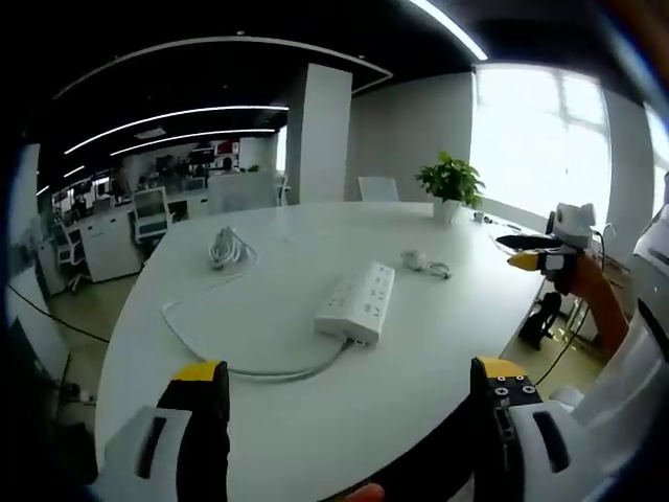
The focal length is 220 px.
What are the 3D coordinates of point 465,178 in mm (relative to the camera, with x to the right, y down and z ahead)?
(586, -403, 910)

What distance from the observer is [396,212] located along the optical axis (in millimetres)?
1171

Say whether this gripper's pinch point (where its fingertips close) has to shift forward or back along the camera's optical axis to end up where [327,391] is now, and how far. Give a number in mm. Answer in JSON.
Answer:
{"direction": "forward", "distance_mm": 88}

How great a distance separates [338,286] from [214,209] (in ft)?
3.802

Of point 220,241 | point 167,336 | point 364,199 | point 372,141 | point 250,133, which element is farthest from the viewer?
point 250,133

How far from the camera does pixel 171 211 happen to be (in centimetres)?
185.2

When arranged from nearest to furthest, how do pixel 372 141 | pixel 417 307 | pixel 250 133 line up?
pixel 417 307, pixel 372 141, pixel 250 133

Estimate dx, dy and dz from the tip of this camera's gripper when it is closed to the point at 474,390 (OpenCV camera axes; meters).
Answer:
(0.064, 0.011, -0.046)

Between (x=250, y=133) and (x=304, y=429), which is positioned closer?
(x=304, y=429)

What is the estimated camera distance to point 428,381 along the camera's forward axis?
0.225m

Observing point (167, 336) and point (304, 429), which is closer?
point (304, 429)

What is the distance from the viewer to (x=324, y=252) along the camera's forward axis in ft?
1.900

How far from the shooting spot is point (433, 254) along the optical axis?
0.618m

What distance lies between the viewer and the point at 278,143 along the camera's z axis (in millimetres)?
4774

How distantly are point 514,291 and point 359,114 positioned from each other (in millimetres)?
4049

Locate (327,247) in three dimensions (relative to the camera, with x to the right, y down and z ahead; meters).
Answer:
(-0.050, -0.038, 0.619)

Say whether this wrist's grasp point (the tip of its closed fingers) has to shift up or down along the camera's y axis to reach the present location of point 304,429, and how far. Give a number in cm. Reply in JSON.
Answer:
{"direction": "down", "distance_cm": 11.2}

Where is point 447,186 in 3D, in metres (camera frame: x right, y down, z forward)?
(0.499, -0.362, 0.954)

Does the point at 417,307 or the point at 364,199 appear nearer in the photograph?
the point at 417,307

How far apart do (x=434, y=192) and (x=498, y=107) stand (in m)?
1.942

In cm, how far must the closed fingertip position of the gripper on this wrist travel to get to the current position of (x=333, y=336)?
18.2

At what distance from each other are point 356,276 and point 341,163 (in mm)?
2982

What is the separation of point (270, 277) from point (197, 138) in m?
5.489

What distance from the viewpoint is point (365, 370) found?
243 millimetres

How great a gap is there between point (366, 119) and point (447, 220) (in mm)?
3187

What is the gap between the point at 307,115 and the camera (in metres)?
2.451

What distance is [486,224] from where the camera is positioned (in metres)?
1.194
